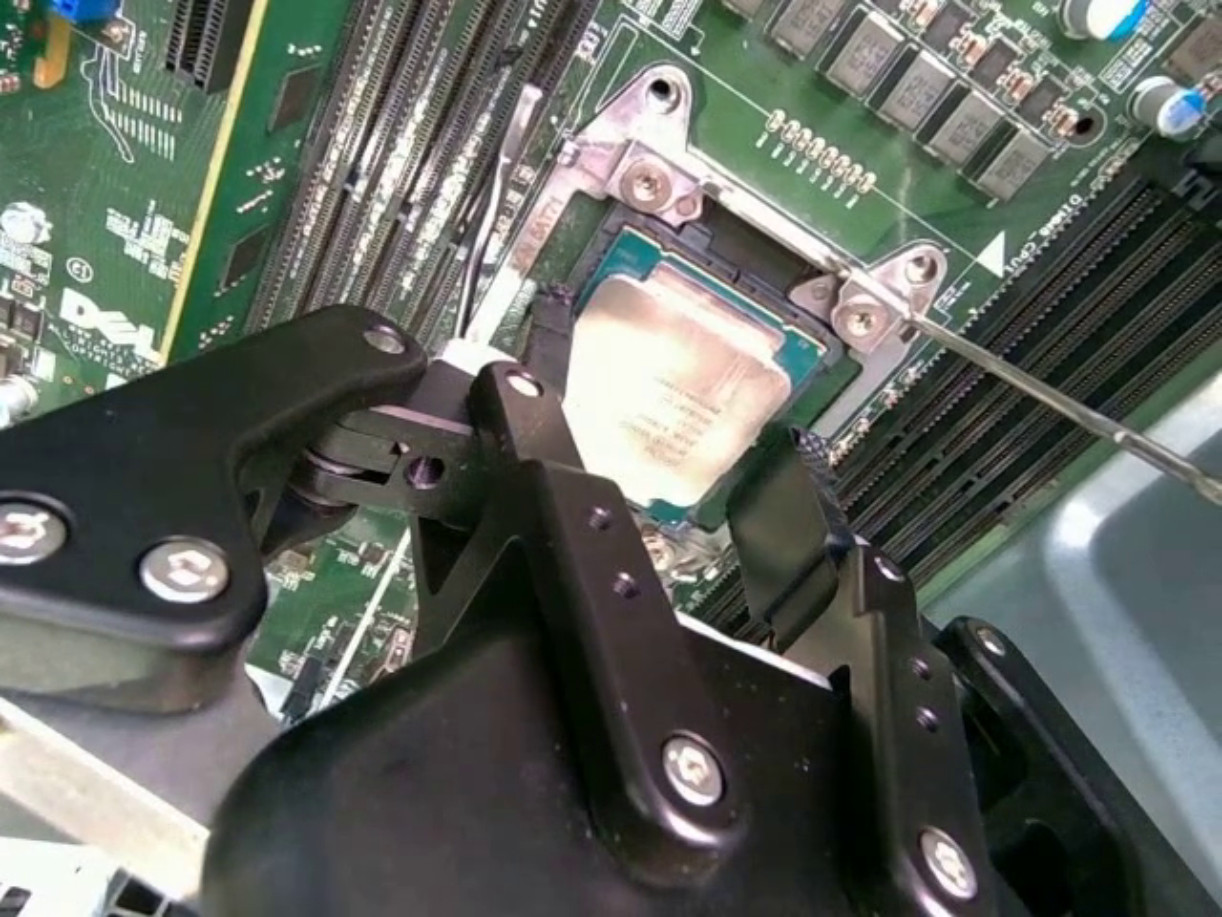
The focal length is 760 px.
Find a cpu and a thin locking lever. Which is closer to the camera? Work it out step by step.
Cpu: at (688, 383), depth: about 14.6 cm
Thin locking lever: at (1041, 392), depth: about 10.7 cm
Compare the depths: 10.7 < 14.6
Closer to the camera: thin locking lever
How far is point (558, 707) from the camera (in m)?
0.07
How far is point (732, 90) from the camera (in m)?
0.12
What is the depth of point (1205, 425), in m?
0.15
